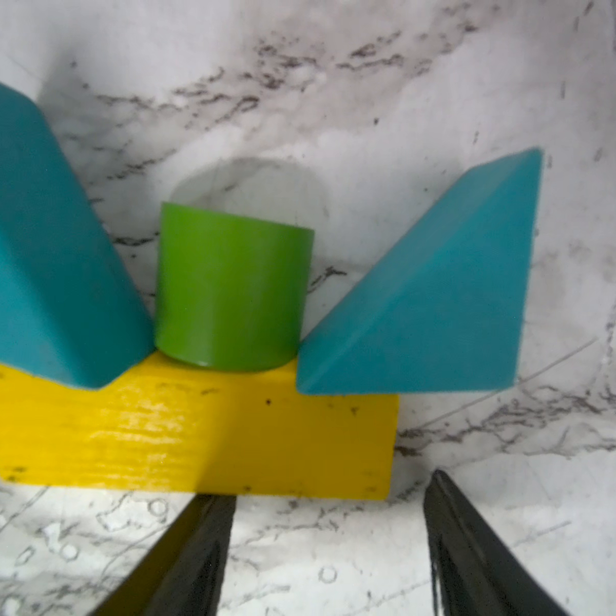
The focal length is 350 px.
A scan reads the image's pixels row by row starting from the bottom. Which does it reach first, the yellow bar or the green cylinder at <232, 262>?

the yellow bar

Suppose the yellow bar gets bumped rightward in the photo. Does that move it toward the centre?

yes

